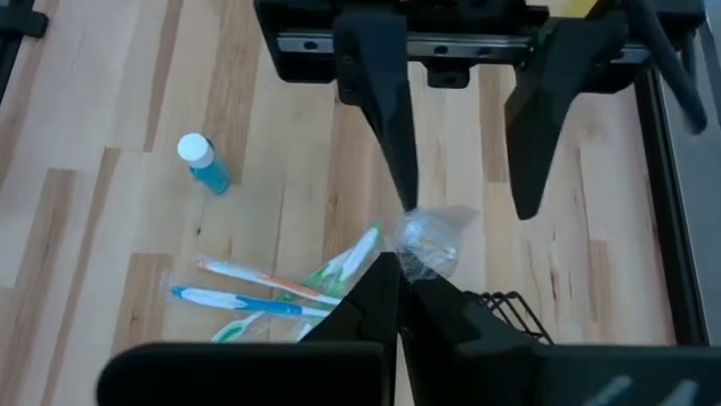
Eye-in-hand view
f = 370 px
Operator: Depth to point [324, 224], please.
Robot: Point [324, 224] sits about 15.0 in away.
Operator: What's the depth to point [477, 70]?
Robot: It's about 18.2 in away.
Operator: How far apart are point [539, 122] and point [477, 70] in real space, point to point?
Robot: roughly 13.8 in
Operator: If I drew a straight line from point [324, 224] to point [674, 235], how long would it be?
Robot: They're about 16.0 in apart.
Operator: Camera-to-point [304, 111] range?
Robot: About 16.1 in.
Operator: Which of point [539, 122] and point [120, 126] is at the greater distance from the camera?
Robot: Point [120, 126] is deeper.
Operator: please estimate depth for point [674, 235]
Robot: The depth is 16.9 in.
